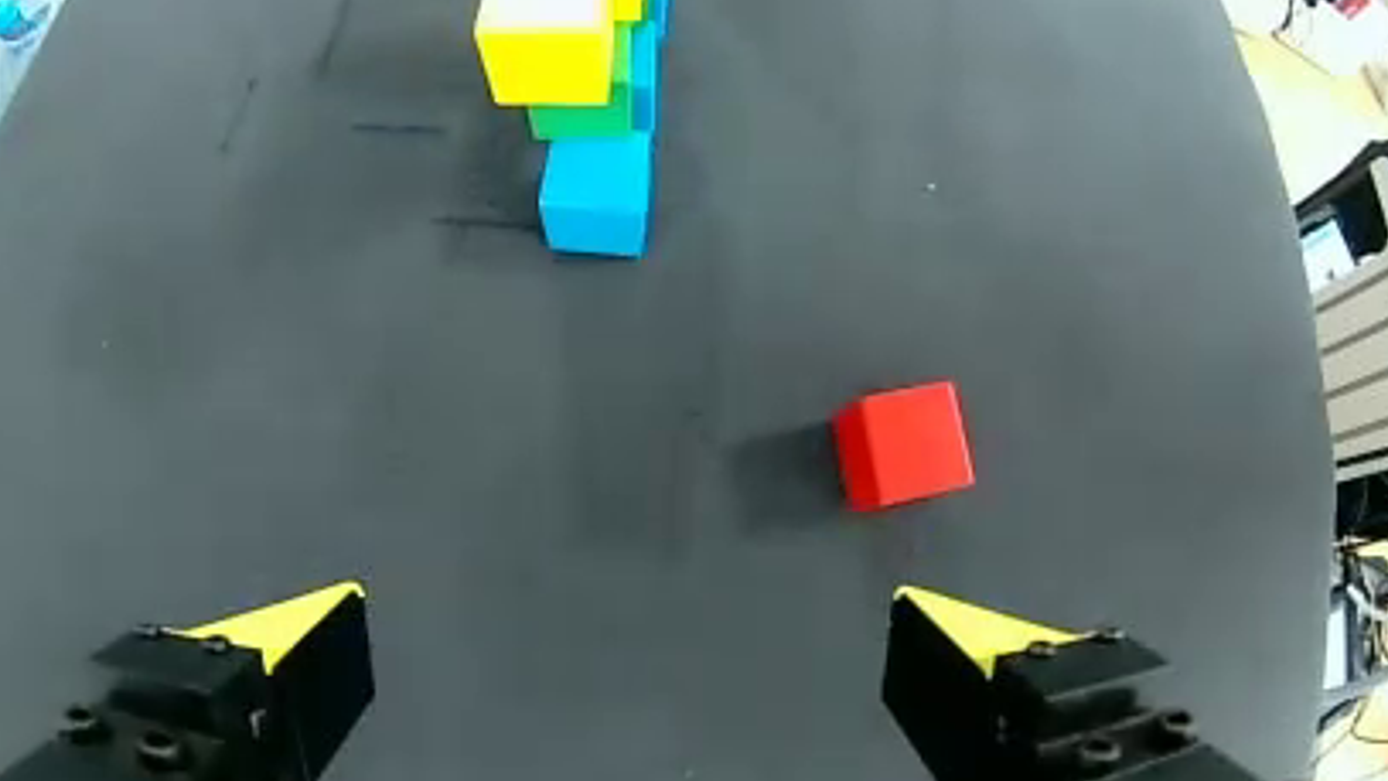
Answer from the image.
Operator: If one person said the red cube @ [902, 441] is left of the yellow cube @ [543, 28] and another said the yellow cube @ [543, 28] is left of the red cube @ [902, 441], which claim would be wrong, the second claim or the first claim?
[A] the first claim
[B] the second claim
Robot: [A]
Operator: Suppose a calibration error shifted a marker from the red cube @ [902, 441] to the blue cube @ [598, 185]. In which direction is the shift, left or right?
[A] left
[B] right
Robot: [A]
